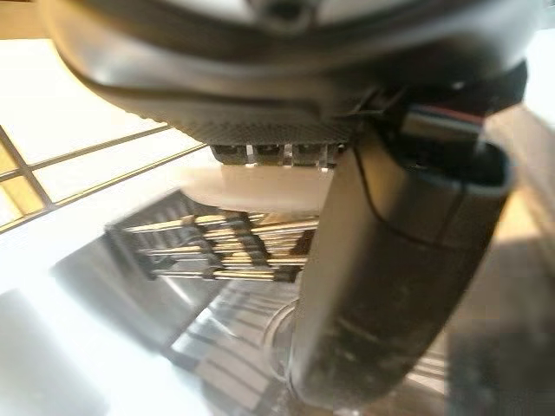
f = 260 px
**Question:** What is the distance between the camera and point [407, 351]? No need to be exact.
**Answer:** 72 mm.

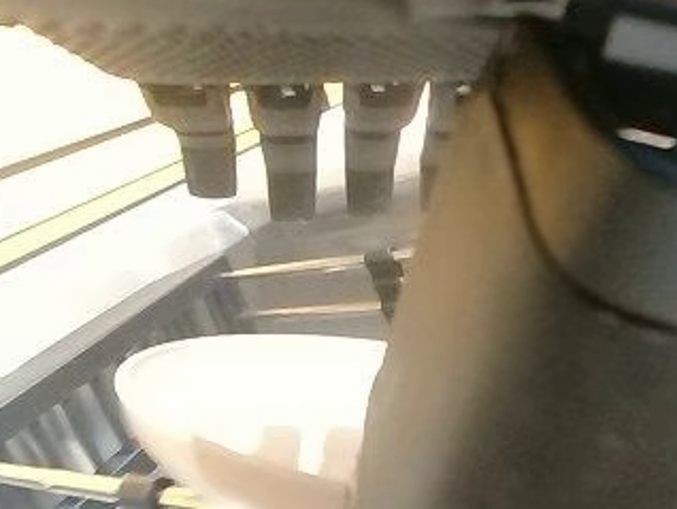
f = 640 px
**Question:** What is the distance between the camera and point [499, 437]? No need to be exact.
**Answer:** 64 mm.

